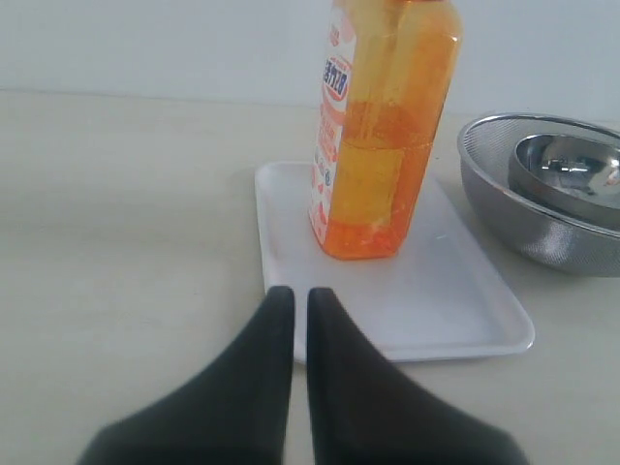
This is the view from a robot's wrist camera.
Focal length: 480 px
Q: Checking: how far is point (x=120, y=84) from my camera right now in millimetres? Roughly is fine.
A: approximately 623 mm
Q: Which of the two, point (x=425, y=317) or point (x=331, y=404), is further from the camera?
A: point (x=425, y=317)
Q: Which has the lower depth value, point (x=440, y=214) or point (x=69, y=422)?
A: point (x=69, y=422)
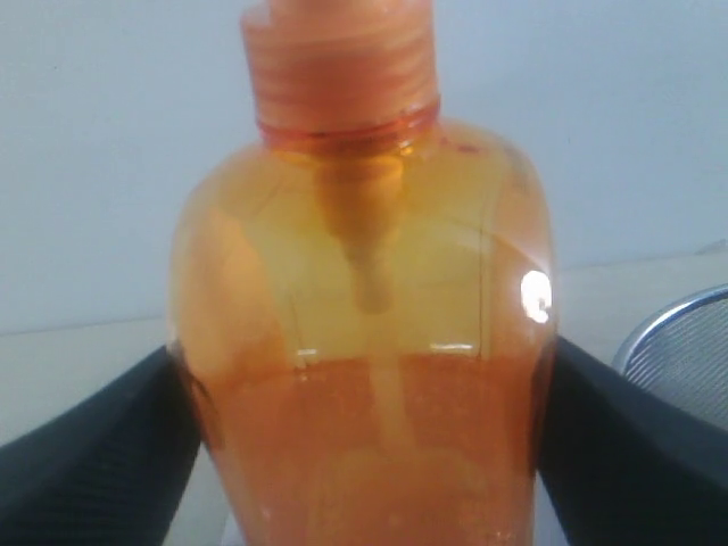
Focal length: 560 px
Q: Checking: how far is point (x=511, y=125) from my camera right now in millimetres? Roughly is fine.
A: approximately 427 mm
Q: Which of the two, point (x=185, y=36) or point (x=38, y=279), is further from the camera?
A: point (x=38, y=279)
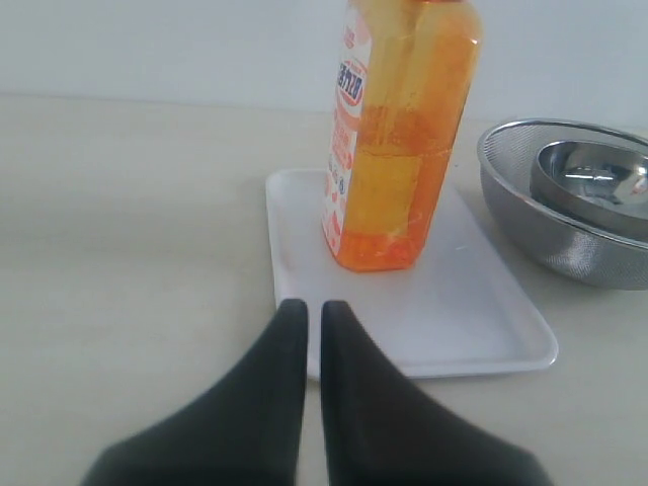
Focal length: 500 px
Q: Checking: how far is point (x=395, y=253) from my camera right now in millimetres? Roughly is fine.
A: approximately 401 mm
Q: Which of the two, point (x=354, y=284) or point (x=330, y=395), is further from the camera?
A: point (x=354, y=284)
